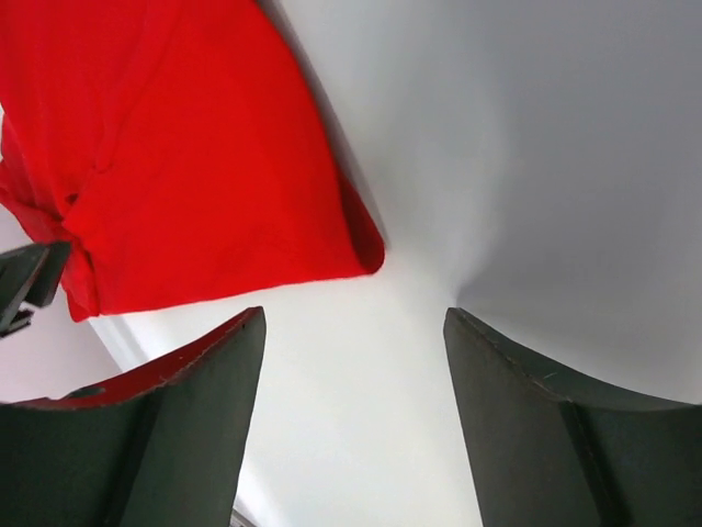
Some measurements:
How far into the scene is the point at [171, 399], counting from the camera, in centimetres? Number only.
7
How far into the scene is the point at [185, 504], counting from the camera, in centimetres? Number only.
8
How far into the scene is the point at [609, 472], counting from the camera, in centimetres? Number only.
5
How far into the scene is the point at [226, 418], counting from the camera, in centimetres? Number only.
10
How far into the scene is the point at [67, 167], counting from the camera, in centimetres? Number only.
32
